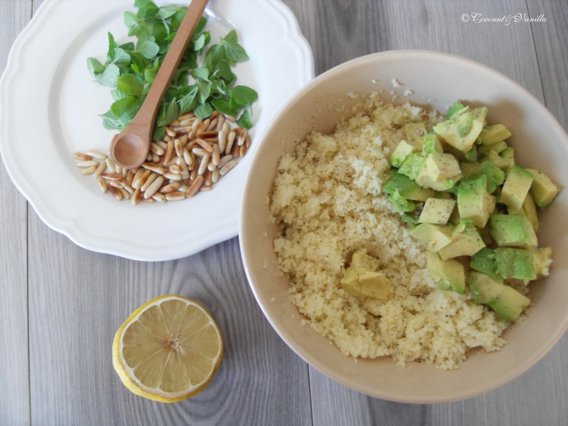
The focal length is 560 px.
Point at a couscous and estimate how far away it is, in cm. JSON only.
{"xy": [370, 225], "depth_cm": 29.6}
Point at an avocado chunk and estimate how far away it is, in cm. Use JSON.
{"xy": [496, 296], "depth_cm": 28.0}
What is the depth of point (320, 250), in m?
0.29
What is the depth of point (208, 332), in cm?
32.3
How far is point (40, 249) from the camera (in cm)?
35.7
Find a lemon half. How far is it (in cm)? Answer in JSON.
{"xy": [168, 349], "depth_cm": 31.7}
